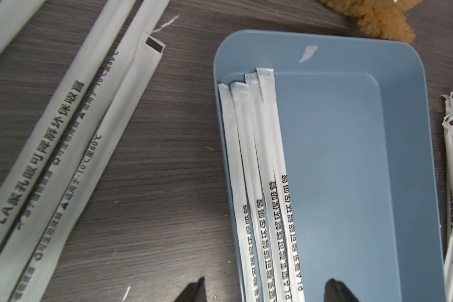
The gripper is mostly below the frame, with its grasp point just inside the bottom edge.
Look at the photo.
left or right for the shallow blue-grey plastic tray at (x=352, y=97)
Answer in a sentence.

I'd say right.

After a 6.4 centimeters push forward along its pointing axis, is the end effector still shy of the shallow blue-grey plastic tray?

yes

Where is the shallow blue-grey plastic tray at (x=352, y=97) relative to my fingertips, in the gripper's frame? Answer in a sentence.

Move the gripper 8.7 centimeters right, 5.0 centimeters up and 15.6 centimeters forward.

